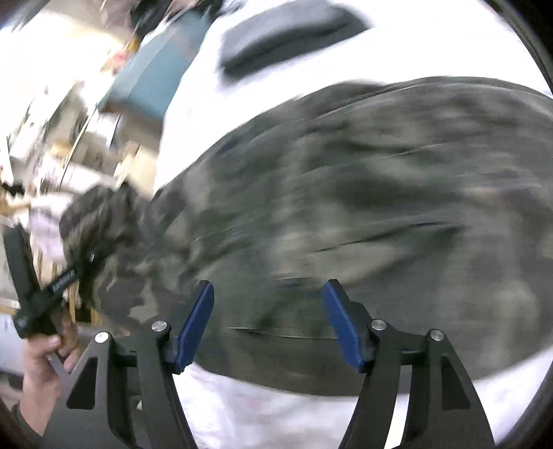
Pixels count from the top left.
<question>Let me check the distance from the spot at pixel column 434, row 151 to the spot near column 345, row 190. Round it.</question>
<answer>4 inches</answer>
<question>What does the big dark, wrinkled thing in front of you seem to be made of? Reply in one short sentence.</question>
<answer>It seems to be made of soft fabric.</answer>
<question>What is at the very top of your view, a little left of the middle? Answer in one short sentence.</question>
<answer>It is a dark grey piece of cloth that looks folded.</answer>
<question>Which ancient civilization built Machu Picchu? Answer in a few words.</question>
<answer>The Inca</answer>
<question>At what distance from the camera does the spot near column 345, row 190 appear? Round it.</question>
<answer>7 inches</answer>
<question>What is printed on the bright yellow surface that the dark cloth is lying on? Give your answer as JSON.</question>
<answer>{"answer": "The surface under the dark cloth is white, not bright yellow, and no print is visible on it."}</answer>
